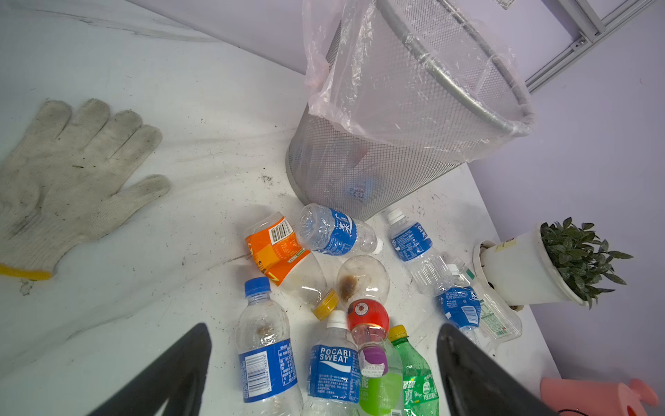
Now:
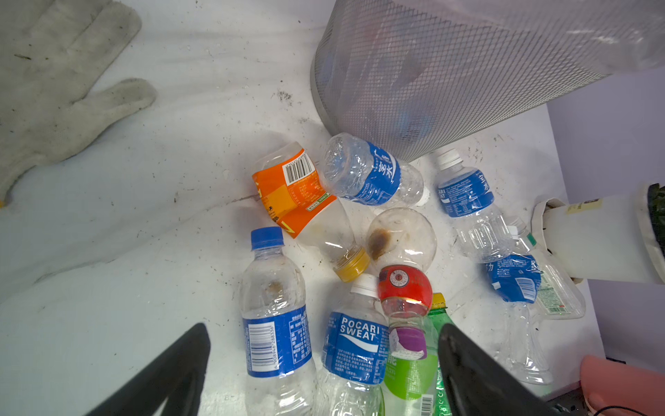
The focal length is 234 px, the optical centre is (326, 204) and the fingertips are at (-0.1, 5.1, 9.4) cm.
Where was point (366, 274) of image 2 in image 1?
[337, 310]
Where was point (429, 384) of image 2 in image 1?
[397, 401]
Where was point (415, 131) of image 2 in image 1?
[366, 197]
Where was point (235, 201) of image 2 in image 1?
[230, 261]
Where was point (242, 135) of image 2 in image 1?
[235, 209]
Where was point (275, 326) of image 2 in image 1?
[267, 354]
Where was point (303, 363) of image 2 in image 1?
[291, 386]
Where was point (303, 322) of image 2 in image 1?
[289, 351]
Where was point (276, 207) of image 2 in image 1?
[264, 261]
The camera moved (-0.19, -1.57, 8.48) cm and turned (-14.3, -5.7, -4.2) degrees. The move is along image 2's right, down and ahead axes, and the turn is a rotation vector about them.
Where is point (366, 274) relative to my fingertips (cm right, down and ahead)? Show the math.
In image 1: (337, 310)
Lens distortion: small, but non-square pixels can throw off triangulation
Depth by eye ≈ 24.8 cm
Right of the camera ≈ 4.3 cm
Down from the camera ≈ 7.0 cm
Offset = (right, down, depth) - fingertips = (4.3, 7.0, 24.8) - (-0.1, 5.1, 9.4) = (4.4, 1.9, 15.4) cm
Is that point where the fingertips would close? no
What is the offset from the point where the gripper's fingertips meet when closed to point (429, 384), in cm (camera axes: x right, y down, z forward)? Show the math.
In image 1: (397, 401)
Lens distortion: small
With the camera's turn undone = (397, 401) rotated by (14.3, 5.7, 4.2) degrees = (399, 326)
Disparity in y = 326 - 384 = -58 px
Pixels from centre = 326 - 204 = 122 px
Depth = (focal length · move down - pixels from centre · move ahead) / disparity = (234 · (-1.57) - 122 · 8.48) / (-58) = (-367.38 - 1034.56) / (-58) = -1401.94 / (-58) = 24.2 cm
Right of the camera ≈ 10.8 cm
Down from the camera ≈ 17.6 cm
Offset = (right, down, depth) - fingertips = (10.8, 17.6, 24.2) - (-0.1, 5.1, 9.4) = (10.9, 12.5, 14.8) cm
Is that point where the fingertips would close? no
